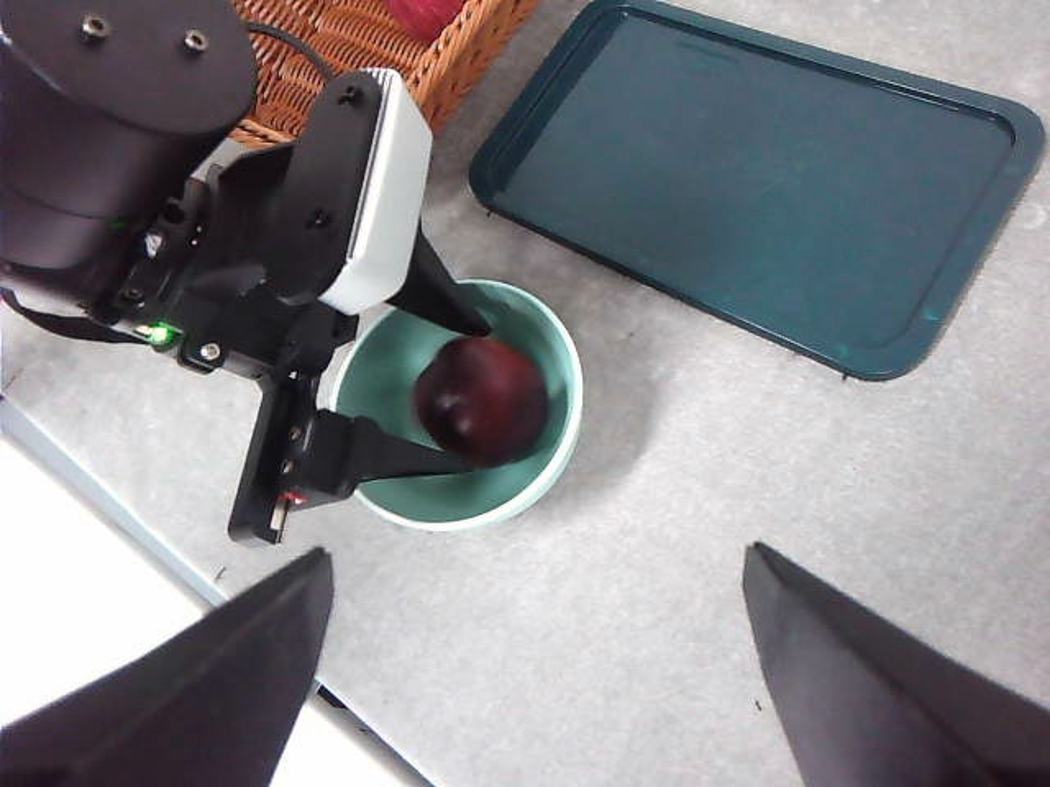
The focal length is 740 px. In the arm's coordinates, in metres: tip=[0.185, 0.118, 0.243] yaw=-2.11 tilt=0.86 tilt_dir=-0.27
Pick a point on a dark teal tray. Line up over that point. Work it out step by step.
Dark teal tray: at (757, 179)
Spot straight below the gripper: (690, 679)
Error right in the picture ~ 0.056 m
Error up in the picture ~ 0.245 m
Picture right, in the arm's axes = (cos(yaw), sin(yaw)) = (cos(-2.11), sin(-2.11)) = (-0.513, -0.858)
Picture up, in the arm's axes = (-sin(yaw), cos(yaw)) = (0.858, -0.513)
Move = error right * picture right + error up * picture up = 0.056 * (-0.513, -0.858) + 0.245 * (0.858, -0.513) = (0.181, -0.174) m
New position = tip + move = (0.185, 0.118) + (0.181, -0.174) = (0.366, -0.056) m
Length of the move = sqrt(0.181**2 + (-0.174)**2) = 0.251 m
Lined up before moving (within 0.02 m)? 0.251 >= 0.02, so no
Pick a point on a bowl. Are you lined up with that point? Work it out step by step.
Bowl: at (558, 435)
Spot straight below the gripper: (690, 679)
Error right in the picture ~ -0.049 m
Error up in the picture ~ 0.105 m
Picture right, in the arm's axes = (cos(yaw), sin(yaw)) = (cos(-2.11), sin(-2.11)) = (-0.513, -0.858)
Picture up, in the arm's axes = (-sin(yaw), cos(yaw)) = (0.858, -0.513)
Move = error right * picture right + error up * picture up = -0.049 * (-0.513, -0.858) + 0.105 * (0.858, -0.513) = (0.115, -0.012) m
New position = tip + move = (0.185, 0.118) + (0.115, -0.012) = (0.300, 0.106) m
Length of the move = sqrt(0.115**2 + (-0.012)**2) = 0.116 m
Lined up (within 0.02 m)? 0.116 >= 0.02, so no
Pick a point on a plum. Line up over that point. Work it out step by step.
Plum: at (481, 399)
Spot straight below the gripper: (690, 679)
Error right in the picture ~ -0.074 m
Error up in the picture ~ 0.110 m
Picture right, in the arm's axes = (cos(yaw), sin(yaw)) = (cos(-2.11), sin(-2.11)) = (-0.513, -0.858)
Picture up, in the arm's axes = (-sin(yaw), cos(yaw)) = (0.858, -0.513)
Move = error right * picture right + error up * picture up = -0.074 * (-0.513, -0.858) + 0.110 * (0.858, -0.513) = (0.132, 0.007) m
New position = tip + move = (0.185, 0.118) + (0.132, 0.007) = (0.317, 0.125) m
Length of the move = sqrt(0.132**2 + 0.007**2) = 0.132 m
Lined up before moving (within 0.02 m)? 0.132 >= 0.02, so no
